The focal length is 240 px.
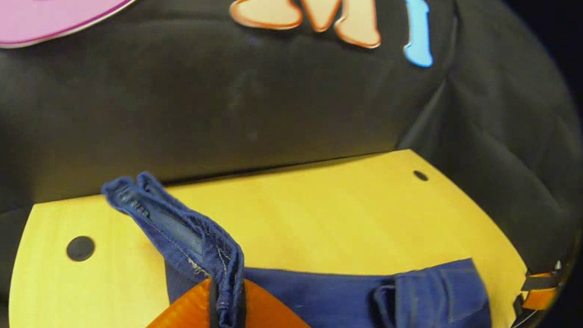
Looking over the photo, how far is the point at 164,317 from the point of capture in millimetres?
76

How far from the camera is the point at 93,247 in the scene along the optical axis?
239mm

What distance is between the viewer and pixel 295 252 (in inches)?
13.09

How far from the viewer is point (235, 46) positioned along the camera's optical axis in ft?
0.940

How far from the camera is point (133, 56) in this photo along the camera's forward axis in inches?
8.73

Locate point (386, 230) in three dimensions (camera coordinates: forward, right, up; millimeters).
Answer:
(408, 185, -134)

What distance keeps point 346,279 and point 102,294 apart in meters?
0.331

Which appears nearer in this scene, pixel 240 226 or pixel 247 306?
pixel 247 306

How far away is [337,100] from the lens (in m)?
0.444

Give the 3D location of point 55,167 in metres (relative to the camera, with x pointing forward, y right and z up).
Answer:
(0.237, -0.365, 0.005)

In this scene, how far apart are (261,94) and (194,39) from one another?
0.466 ft

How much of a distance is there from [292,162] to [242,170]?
0.111 m

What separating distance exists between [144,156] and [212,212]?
15.3 cm

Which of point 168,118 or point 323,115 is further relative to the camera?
point 323,115

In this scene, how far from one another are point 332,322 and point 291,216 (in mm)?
212

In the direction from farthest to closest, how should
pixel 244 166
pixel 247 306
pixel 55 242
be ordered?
pixel 244 166 → pixel 55 242 → pixel 247 306

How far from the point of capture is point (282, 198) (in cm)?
43.1

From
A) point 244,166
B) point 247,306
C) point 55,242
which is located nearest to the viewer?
point 247,306

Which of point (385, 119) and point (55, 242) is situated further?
point (385, 119)

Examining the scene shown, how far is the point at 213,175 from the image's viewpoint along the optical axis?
0.429 meters

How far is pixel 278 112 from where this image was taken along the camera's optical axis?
396 mm

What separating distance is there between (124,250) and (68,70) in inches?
11.87

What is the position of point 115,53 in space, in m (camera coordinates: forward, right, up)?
(0.206, -0.203, 0.167)
